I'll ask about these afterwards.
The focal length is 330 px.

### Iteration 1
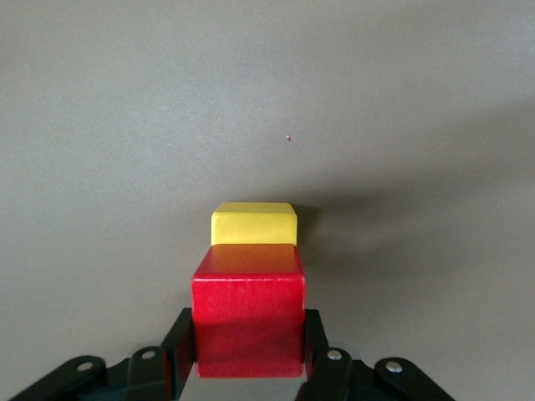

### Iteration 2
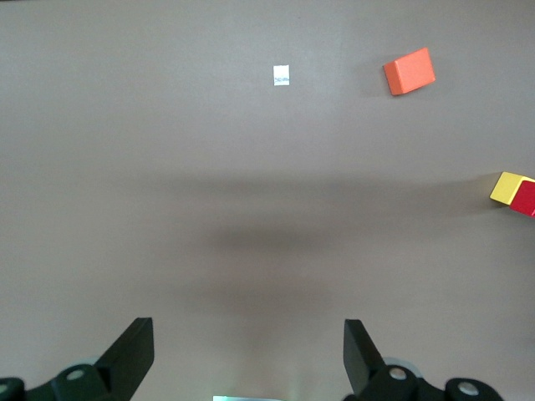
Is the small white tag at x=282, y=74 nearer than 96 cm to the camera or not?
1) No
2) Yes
2
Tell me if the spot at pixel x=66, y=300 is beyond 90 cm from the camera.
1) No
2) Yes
1
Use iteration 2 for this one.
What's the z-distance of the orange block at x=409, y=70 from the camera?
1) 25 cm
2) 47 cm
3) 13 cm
2
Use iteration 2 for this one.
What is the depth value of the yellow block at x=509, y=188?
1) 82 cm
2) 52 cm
2
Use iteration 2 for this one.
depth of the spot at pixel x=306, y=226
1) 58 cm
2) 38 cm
1
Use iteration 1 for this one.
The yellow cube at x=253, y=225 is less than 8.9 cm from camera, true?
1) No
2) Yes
1
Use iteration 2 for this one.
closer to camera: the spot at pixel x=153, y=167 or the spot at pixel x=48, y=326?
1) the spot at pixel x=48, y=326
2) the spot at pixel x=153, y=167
2
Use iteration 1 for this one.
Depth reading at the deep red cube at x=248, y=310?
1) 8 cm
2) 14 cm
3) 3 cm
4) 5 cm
2
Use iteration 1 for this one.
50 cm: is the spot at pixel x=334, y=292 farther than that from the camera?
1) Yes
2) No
2
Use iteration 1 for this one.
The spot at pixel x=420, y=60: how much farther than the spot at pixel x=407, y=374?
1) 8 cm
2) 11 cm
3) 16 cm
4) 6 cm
2
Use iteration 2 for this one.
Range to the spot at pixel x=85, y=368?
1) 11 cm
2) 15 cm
1
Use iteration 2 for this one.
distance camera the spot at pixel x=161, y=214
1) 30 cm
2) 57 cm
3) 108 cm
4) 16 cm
2
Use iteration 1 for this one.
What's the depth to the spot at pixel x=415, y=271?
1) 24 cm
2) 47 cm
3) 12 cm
1
